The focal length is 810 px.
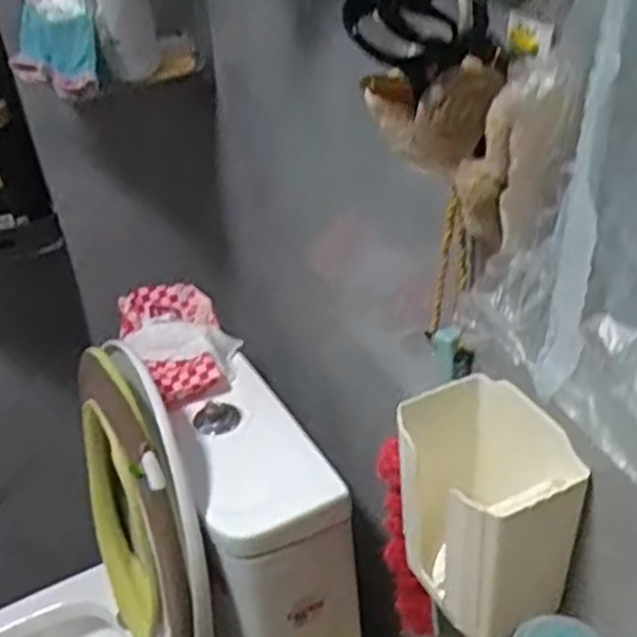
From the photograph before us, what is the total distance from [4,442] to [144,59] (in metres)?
0.748

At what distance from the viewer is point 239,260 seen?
3.732ft

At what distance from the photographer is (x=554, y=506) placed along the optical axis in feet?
1.748

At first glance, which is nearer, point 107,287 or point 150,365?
point 150,365

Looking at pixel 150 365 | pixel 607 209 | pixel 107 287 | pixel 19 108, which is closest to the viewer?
pixel 607 209

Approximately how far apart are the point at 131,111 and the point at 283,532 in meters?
0.558

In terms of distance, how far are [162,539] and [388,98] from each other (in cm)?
53.0

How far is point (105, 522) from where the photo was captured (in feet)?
3.549

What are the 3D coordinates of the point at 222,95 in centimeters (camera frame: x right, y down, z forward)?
(-12.0, -27.5, 105.8)

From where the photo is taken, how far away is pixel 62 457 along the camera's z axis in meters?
1.533

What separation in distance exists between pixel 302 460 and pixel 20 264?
1.809 ft

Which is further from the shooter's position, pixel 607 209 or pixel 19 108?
pixel 19 108

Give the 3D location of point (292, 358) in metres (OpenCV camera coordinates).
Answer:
(-0.035, 0.058, 1.101)

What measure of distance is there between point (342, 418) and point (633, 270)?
85.4cm

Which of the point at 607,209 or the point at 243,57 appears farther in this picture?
the point at 243,57

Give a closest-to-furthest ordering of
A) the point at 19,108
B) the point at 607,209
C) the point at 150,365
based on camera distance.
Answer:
1. the point at 607,209
2. the point at 150,365
3. the point at 19,108

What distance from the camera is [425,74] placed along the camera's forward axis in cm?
44.1

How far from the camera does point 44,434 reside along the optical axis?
4.832 ft

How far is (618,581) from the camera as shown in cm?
54.5

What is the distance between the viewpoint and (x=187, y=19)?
1.060 m

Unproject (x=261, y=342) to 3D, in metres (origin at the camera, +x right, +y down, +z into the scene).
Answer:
(-0.079, 0.036, 1.123)

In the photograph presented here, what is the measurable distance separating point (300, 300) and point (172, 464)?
360 millimetres

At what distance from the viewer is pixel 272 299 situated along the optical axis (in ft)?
3.640
